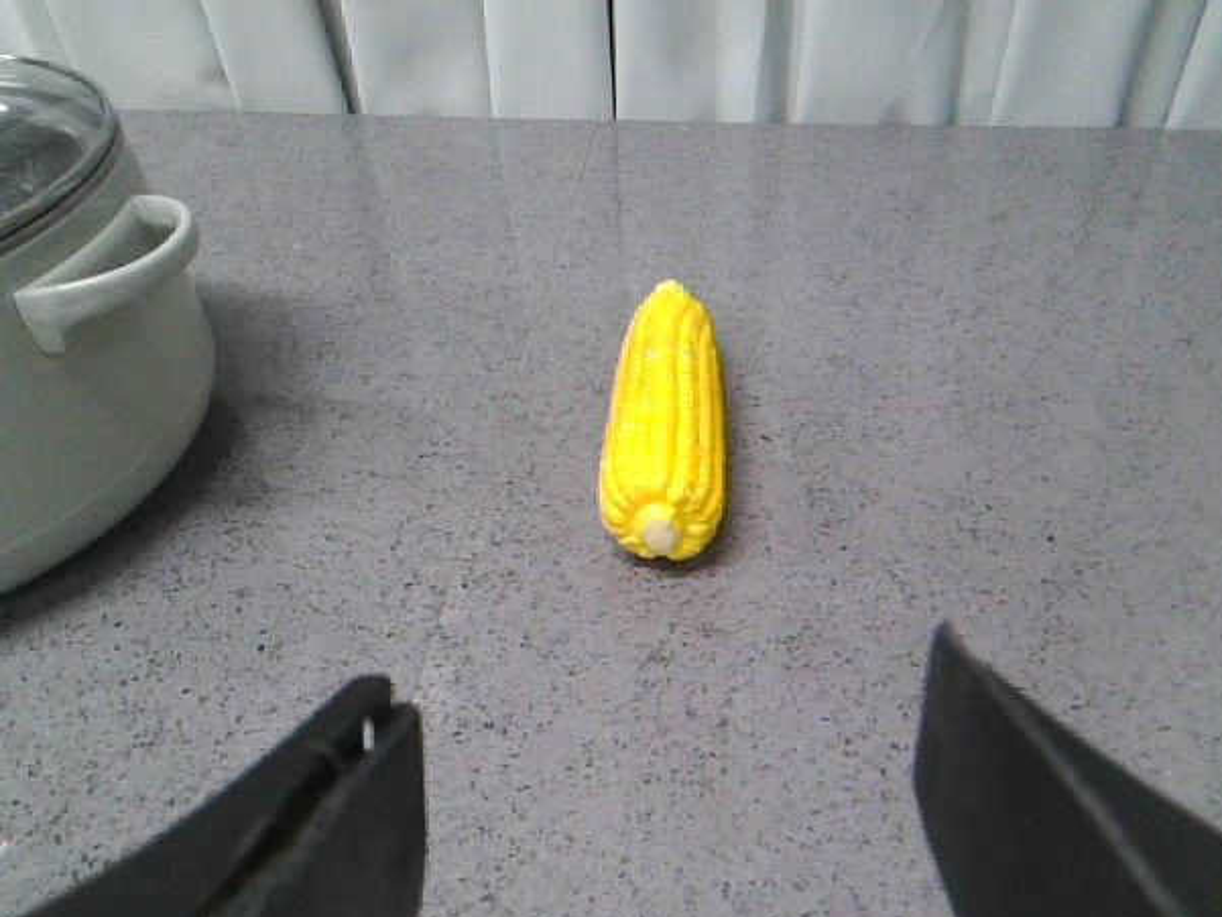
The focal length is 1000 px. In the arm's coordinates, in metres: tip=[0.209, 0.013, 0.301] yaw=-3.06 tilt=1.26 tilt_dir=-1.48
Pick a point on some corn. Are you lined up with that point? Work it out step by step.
Corn: at (665, 421)
Going straight down, the gripper lands: below the picture
Error right in the picture ≈ -0.002 m
Error up in the picture ≈ 0.246 m
Picture right, in the arm's axes = (cos(yaw), sin(yaw)) = (cos(-3.06), sin(-3.06)) = (-0.997, -0.082)
Picture up, in the arm's axes = (-sin(yaw), cos(yaw)) = (0.082, -0.997)
Move = error right × picture right + error up × picture up = -0.002 × (-0.997, -0.082) + 0.246 × (0.082, -0.997) = (0.022, -0.245) m
Goal = tip + move = (0.209, 0.013) + (0.022, -0.245) = (0.231, -0.232) m
Distance to move = √(0.022² + (-0.245)²) = 0.246 m
Lined up (within 0.02 m)? 0.246 ≥ 0.02, so no
